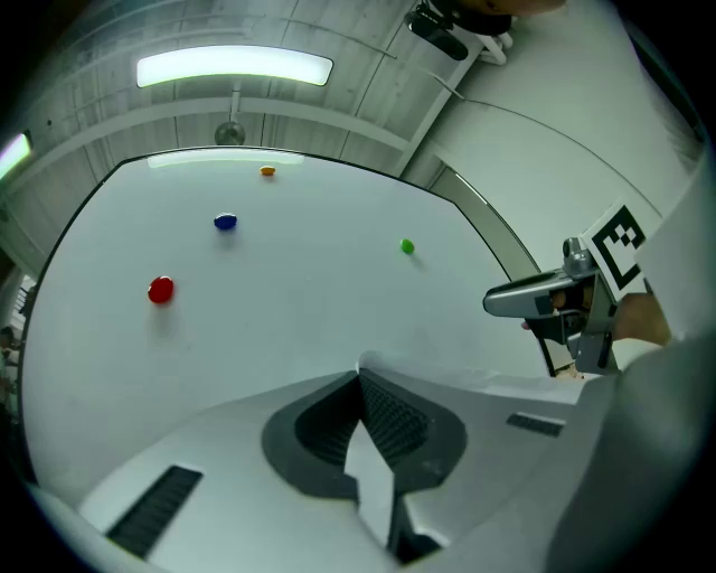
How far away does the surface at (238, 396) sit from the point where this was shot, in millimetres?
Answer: 108 millimetres, roughly.
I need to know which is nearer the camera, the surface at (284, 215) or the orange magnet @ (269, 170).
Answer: The surface at (284, 215) is nearer.
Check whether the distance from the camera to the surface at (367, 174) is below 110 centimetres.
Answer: yep
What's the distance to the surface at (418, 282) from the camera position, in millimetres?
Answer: I'd say 268 millimetres.
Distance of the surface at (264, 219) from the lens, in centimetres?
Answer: It's roughly 21 centimetres from the lens.
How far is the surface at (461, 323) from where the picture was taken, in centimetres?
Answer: Around 26 centimetres.
